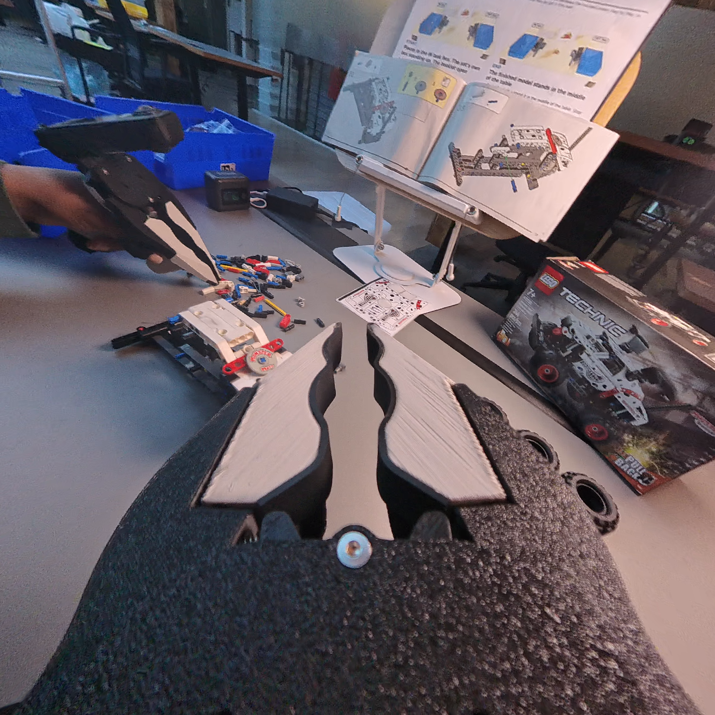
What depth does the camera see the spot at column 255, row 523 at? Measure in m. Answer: 0.061
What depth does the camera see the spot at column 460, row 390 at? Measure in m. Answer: 0.094
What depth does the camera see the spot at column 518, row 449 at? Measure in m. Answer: 0.075
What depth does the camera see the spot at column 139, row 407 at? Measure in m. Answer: 0.268
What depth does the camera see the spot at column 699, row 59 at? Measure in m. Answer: 2.282
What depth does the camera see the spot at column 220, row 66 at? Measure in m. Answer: 2.633
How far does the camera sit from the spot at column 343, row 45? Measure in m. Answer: 3.988
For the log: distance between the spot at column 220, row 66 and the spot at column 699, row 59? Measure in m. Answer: 3.833
